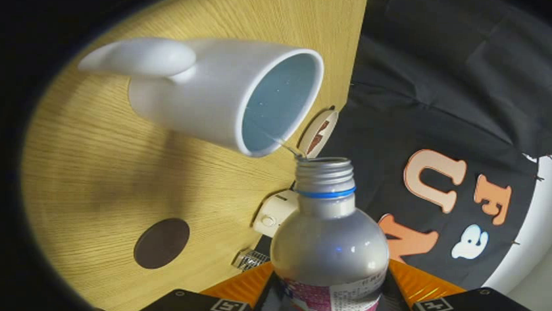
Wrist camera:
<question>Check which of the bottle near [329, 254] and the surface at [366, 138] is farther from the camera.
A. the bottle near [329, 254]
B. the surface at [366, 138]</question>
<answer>B.</answer>
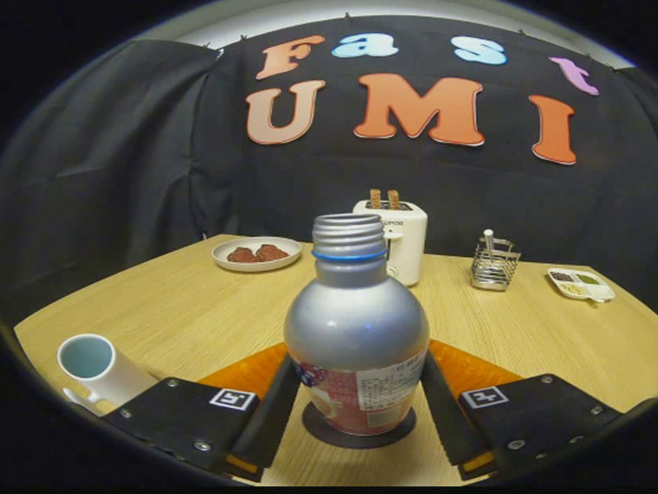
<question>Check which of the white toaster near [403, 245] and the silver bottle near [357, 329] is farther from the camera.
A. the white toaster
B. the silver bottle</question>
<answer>A.</answer>
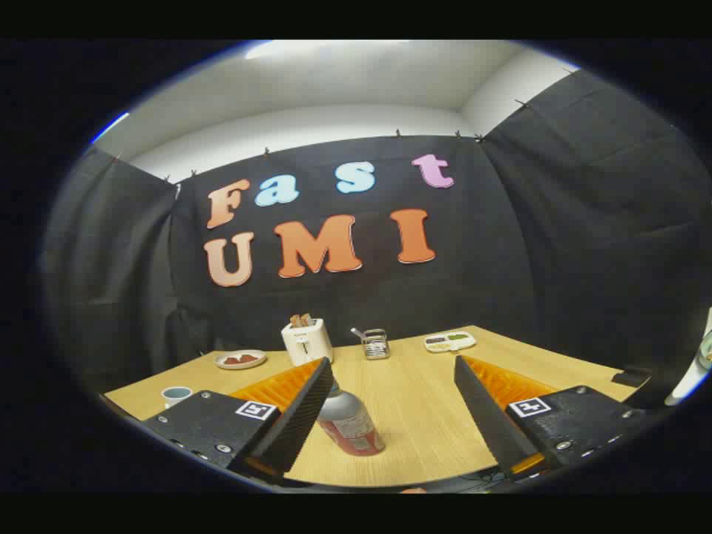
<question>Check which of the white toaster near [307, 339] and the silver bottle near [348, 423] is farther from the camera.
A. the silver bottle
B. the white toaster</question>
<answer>B.</answer>
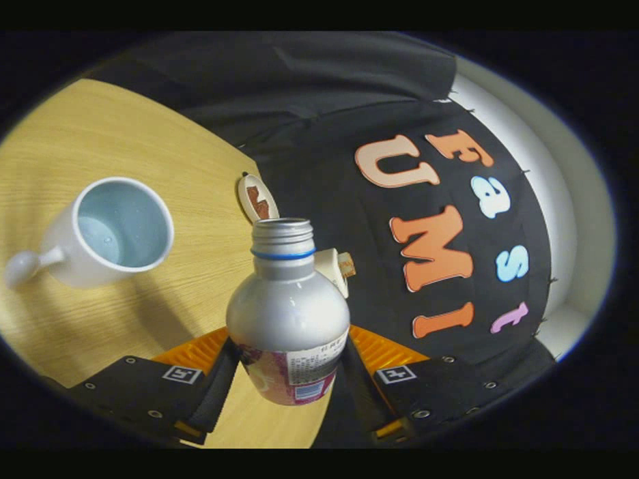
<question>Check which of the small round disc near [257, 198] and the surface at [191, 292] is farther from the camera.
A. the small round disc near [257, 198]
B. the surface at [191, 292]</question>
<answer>A.</answer>
